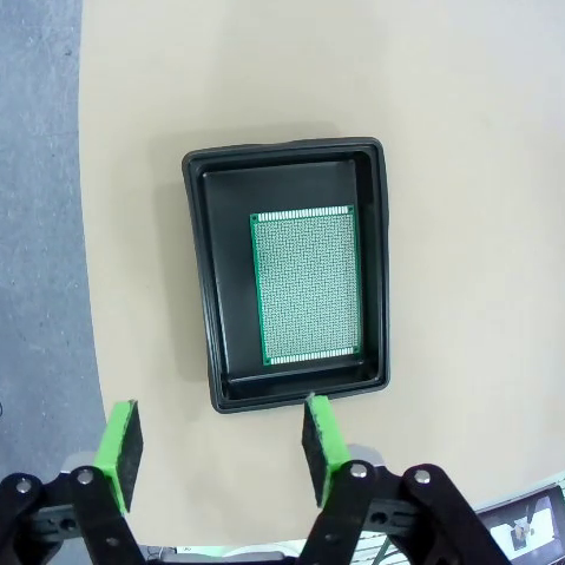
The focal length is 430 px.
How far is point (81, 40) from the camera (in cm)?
27.2
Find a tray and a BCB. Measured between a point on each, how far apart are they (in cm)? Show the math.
Tray: pixel (228, 282), depth ≈ 31.6 cm
BCB: pixel (306, 287), depth ≈ 31.9 cm
Difference across the image ≈ 5.9 cm
Depth difference = 31.9 - 31.6 = 0.3 cm
Distance = √(difference across the image² + depth difference²) = √(5.9² + 0.3²) = 5.9 cm
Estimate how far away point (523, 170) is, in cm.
30.4
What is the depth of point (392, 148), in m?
0.299
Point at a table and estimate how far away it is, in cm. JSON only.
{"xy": [483, 176], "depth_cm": 30.5}
